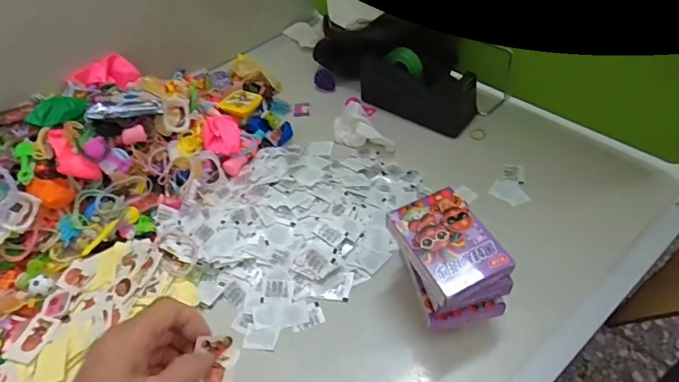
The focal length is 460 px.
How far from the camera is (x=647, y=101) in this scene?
0.52 metres

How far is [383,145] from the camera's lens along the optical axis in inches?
22.84

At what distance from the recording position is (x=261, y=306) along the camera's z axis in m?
0.45

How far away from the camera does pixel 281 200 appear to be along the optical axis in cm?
49.9

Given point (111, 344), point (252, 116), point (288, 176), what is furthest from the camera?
point (252, 116)

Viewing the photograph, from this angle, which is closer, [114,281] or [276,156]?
[114,281]

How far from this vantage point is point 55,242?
1.667ft

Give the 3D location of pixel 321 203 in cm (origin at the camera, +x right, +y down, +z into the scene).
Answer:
(-1.9, 1.3, 49.6)

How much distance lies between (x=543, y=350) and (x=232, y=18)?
689mm

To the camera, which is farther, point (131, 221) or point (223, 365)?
point (131, 221)

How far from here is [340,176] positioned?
1.732 feet

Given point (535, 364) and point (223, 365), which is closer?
point (223, 365)

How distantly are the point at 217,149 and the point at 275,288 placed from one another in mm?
189

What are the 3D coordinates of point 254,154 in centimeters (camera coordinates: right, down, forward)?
(-10.6, -4.6, 57.1)

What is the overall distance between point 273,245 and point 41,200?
259 millimetres

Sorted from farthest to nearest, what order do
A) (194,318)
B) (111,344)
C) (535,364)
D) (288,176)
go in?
(288,176) → (535,364) → (194,318) → (111,344)

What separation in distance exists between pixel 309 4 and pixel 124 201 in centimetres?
50.4

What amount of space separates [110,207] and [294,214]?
220 millimetres

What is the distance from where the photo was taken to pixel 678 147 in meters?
0.49

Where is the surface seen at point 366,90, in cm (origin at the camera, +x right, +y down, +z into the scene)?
(3.8, -14.0, 63.8)

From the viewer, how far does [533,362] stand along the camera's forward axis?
1.309 ft

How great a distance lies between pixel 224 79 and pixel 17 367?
1.497 ft

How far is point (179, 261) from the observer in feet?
1.57
